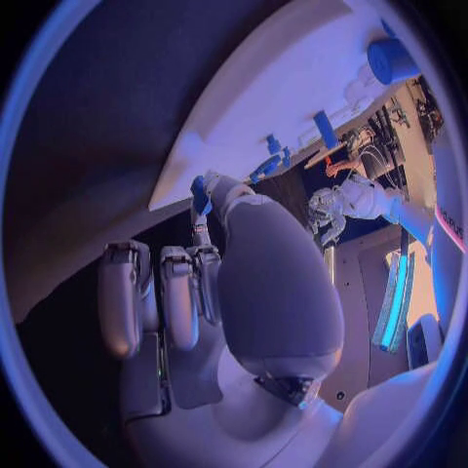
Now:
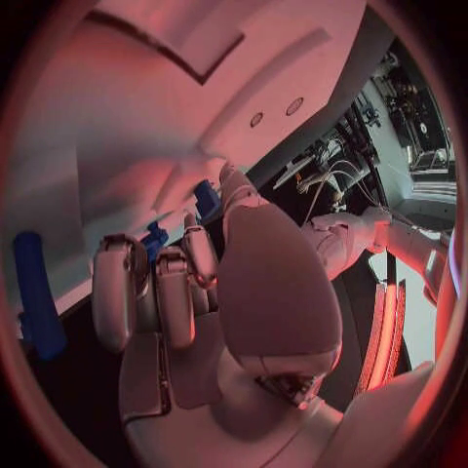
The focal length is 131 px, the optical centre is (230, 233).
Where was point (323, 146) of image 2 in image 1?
[355, 135]
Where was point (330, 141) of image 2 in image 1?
[361, 132]
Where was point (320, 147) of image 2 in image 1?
[352, 136]
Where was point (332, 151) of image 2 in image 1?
[363, 141]
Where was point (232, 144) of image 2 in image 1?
[332, 122]
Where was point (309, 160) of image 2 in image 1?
[341, 145]
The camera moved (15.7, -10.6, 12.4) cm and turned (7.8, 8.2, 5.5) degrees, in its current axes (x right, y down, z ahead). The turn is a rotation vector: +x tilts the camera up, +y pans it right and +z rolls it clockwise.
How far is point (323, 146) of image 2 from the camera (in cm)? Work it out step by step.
Match in image 1: (355, 135)
Lens distortion: too large to triangulate
Estimated depth ≈ 94.1 cm
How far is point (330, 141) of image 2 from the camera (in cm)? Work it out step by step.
Match in image 1: (361, 132)
Lens distortion: too large to triangulate
Estimated depth ≈ 92.0 cm
